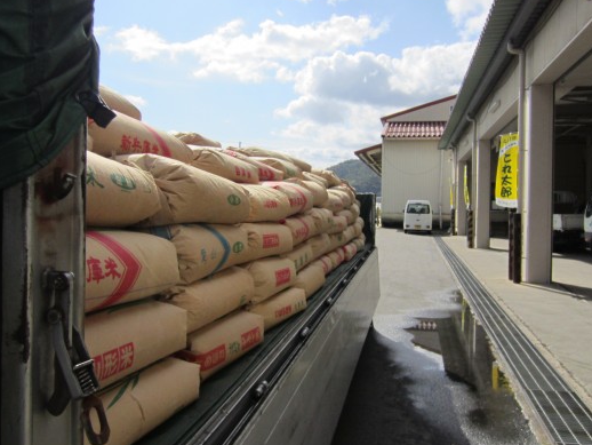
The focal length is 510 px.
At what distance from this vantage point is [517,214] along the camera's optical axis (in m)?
9.99

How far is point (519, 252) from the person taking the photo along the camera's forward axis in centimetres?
1007

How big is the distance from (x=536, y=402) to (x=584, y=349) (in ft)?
6.21

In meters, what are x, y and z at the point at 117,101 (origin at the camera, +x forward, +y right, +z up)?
(2.62, -0.92, 0.62)

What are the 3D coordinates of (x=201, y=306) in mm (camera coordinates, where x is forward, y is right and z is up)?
(2094, -382, -337)

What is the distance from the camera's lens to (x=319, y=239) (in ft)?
13.6

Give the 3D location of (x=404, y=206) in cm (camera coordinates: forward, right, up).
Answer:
(3014, 639, 96)

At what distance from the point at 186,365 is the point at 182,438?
0.31 m

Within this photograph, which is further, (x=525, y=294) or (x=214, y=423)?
(x=525, y=294)

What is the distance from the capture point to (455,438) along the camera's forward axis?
3679 millimetres

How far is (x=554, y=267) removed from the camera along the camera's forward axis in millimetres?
12688

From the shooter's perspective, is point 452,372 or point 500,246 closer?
point 452,372

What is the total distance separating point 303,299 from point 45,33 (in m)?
2.36

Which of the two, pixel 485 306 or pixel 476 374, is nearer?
pixel 476 374

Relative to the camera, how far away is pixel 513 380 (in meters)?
4.80

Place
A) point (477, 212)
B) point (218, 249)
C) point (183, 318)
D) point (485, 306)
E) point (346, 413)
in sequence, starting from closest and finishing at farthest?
point (183, 318)
point (218, 249)
point (346, 413)
point (485, 306)
point (477, 212)

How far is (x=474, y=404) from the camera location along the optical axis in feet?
14.0

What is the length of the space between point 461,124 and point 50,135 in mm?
20019

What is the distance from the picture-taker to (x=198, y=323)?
2.07m

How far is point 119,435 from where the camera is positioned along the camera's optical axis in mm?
1462

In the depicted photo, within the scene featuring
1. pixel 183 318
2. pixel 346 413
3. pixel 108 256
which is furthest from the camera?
pixel 346 413

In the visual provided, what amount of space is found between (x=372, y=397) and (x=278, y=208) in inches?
87.3

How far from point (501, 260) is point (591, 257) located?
3226 millimetres
